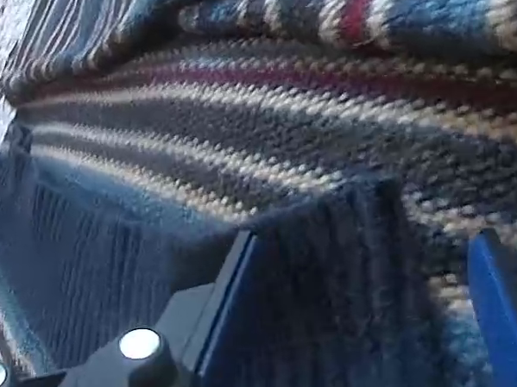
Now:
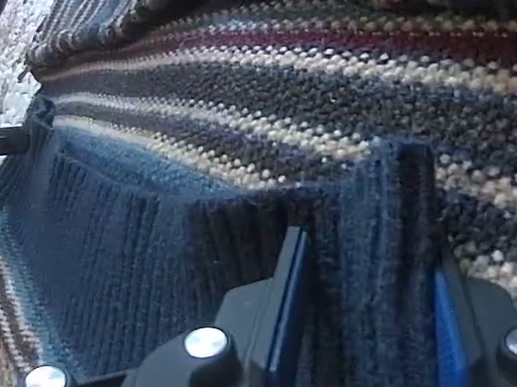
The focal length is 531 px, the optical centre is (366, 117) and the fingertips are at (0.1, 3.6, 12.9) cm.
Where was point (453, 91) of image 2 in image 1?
[405, 129]
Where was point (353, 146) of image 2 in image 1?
[316, 179]
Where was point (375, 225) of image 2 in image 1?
[362, 253]
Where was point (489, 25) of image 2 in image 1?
[439, 68]
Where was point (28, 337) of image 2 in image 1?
[20, 361]
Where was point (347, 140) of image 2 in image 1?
[310, 175]
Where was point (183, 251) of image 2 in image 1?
[165, 278]
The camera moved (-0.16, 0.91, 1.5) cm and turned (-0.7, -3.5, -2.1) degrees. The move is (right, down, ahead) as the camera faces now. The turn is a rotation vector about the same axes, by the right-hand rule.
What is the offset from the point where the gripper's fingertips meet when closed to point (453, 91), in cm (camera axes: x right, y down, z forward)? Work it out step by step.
Same point in image 1: (405, 129)
Lens distortion: small
Without the rotation = (405, 129) rotated by (0.7, 3.5, 2.1) degrees = (437, 125)
Shift in y = 125 − 91 = 34 px
Pixels from centre = 125 − 117 = 8 px
Depth = (focal length × move down − pixels from centre × move ahead) ÷ shift = (531 × 0.91 − 8 × 1.5) ÷ 34 = (483.21 − 12) ÷ 34 = 471.21 ÷ 34 = 13.9 cm
Right of the camera = (x − centre x) × depth ÷ focal length = (453 − 366) × 13.9 ÷ 531 = 2.3 cm
Down from the camera = (y − centre y) × depth ÷ focal length = (91 − 117) × 13.9 ÷ 531 = -0.7 cm
From the fingertips = (right, down, depth) − fingertips = (2.3, -0.7, 13.9) − (0.1, 3.6, 12.9) = (2.2, -4.3, 1.0) cm
Between the fingers? no
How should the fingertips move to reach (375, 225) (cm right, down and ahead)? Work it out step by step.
Same point in image 1: (362, 253)
Lens distortion: small
Without the rotation = (362, 253) rotated by (0.7, 3.5, 2.1) degrees = (390, 247)
Shift in y = 247 − 225 = 22 px
Pixels from centre = 247 − 117 = 130 px
Depth = (focal length × move down − pixels from centre × move ahead) ÷ shift = (531 × 0.91 − 130 × 1.5) ÷ 22 = (483.21 − 195) ÷ 22 = 288.21 ÷ 22 = 13.1 cm
Right of the camera = (x − centre x) × depth ÷ focal length = (375 − 366) × 13.1 ÷ 531 = 0.2 cm
Down from the camera = (y − centre y) × depth ÷ focal length = (225 − 117) × 13.1 ÷ 531 = 2.7 cm
From the fingertips = (right, down, depth) − fingertips = (0.2, 2.7, 13.1) − (0.1, 3.6, 12.9) = (0.1, -0.9, 0.2) cm
Between the fingers? yes
